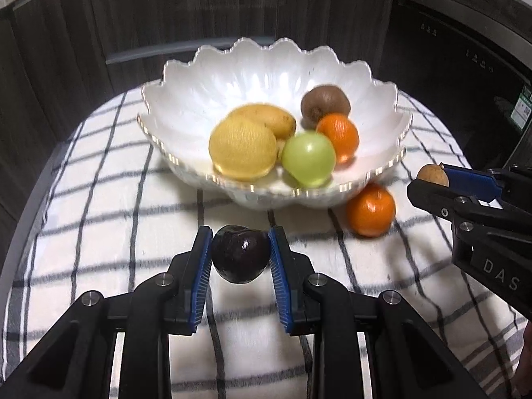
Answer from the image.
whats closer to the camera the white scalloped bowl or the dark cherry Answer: The dark cherry.
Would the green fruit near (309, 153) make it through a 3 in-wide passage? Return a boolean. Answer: True
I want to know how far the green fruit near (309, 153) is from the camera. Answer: 7.8 in.
